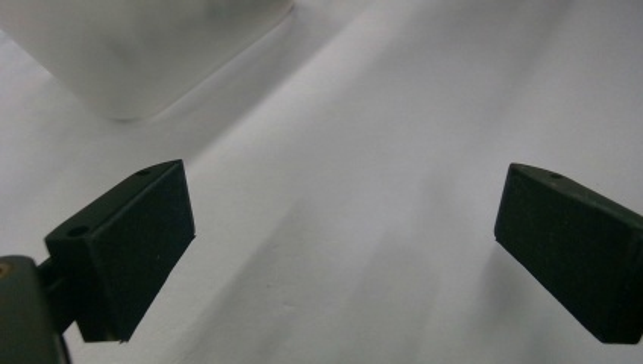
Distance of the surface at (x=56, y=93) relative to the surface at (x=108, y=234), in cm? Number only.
17.5
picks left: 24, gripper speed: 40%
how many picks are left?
24 picks left
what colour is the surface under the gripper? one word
white
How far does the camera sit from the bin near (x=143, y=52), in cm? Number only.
14.2
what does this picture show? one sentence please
two dark gripper fingers held open over a plain white surface, with part of a whitish container at the top left.
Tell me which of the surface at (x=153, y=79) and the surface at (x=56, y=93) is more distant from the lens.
surface at (x=56, y=93)
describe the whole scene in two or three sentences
a pair of black gripper fingers sits open on the left and right sides of the view. below them is a mostly bare white surface with soft grey shadows. the lower part of a pale, rounded-corner container is visible at the top left.
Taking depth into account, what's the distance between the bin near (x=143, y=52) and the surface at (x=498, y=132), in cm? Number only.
15.9
